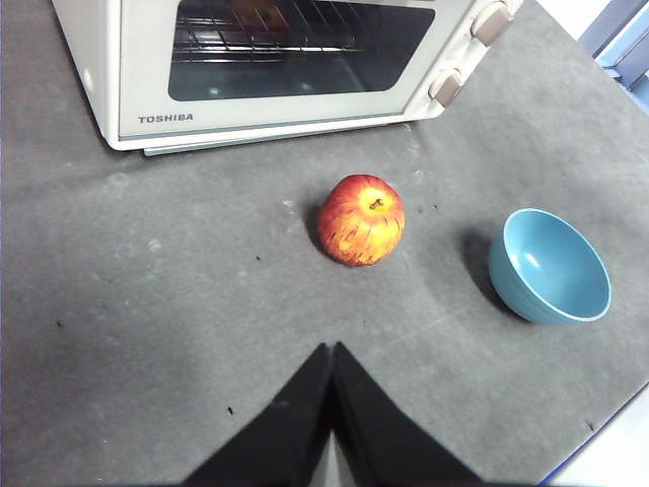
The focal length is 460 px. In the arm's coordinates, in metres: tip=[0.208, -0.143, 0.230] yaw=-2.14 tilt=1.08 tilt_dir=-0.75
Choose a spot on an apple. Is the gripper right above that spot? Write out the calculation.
Apple: pixel (362, 219)
Where the gripper would land: below the image
Gap right in the image: about 0.073 m
Gap up in the image: about 0.195 m
Image right, in the arm's axes = (cos(yaw), sin(yaw)) = (cos(-2.14), sin(-2.14)) = (-0.539, -0.842)
Image up, in the arm's axes = (-sin(yaw), cos(yaw)) = (0.842, -0.539)
Move = gap right * image right + gap up * image up = 0.073 * (-0.539, -0.842) + 0.195 * (0.842, -0.539) = (0.125, -0.167) m
New position = tip + move = (0.208, -0.143) + (0.125, -0.167) = (0.333, -0.310) m
Distance to move = sqrt(0.125^2 + (-0.167)^2) = 0.209 m
Lined up (within 0.02 m)? 0.209 >= 0.02, so no
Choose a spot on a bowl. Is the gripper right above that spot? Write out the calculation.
Bowl: pixel (550, 266)
Where the gripper would land: below the image
Gap right in the image: about 0.308 m
Gap up in the image: about 0.239 m
Image right, in the arm's axes = (cos(yaw), sin(yaw)) = (cos(-2.14), sin(-2.14)) = (-0.539, -0.842)
Image up, in the arm's axes = (-sin(yaw), cos(yaw)) = (0.842, -0.539)
Move = gap right * image right + gap up * image up = 0.308 * (-0.539, -0.842) + 0.239 * (0.842, -0.539) = (0.035, -0.388) m
New position = tip + move = (0.208, -0.143) + (0.035, -0.388) = (0.243, -0.531) m
Distance to move = sqrt(0.035^2 + (-0.388)^2) = 0.390 m
Lined up (within 0.02 m)? 0.390 >= 0.02, so no
